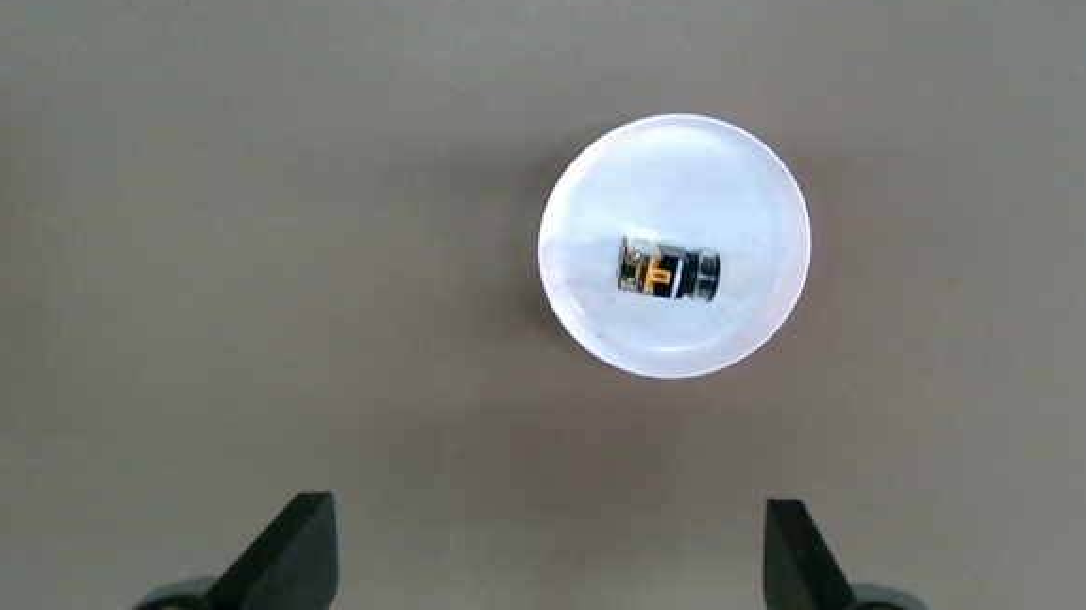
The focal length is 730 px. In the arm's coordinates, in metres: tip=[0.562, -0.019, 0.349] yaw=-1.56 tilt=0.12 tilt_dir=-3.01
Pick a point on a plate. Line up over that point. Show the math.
Plate: at (686, 186)
Spot straight below the gripper: (576, 217)
Offset right in the image: about 0.075 m
Offset up in the image: about 0.020 m
Image right, in the arm's axes = (cos(yaw), sin(yaw)) = (cos(-1.56), sin(-1.56)) = (0.011, -1.000)
Image up, in the arm's axes = (-sin(yaw), cos(yaw)) = (1.000, 0.011)
Move = offset right * image right + offset up * image up = 0.075 * (0.011, -1.000) + 0.020 * (1.000, 0.011) = (0.021, -0.075) m
Goal = tip + move = (0.562, -0.019) + (0.021, -0.075) = (0.583, -0.094) m
Length of the move = sqrt(0.021^2 + (-0.075)^2) = 0.078 m
Lined up already (within 0.02 m)? 0.078 >= 0.02, so no
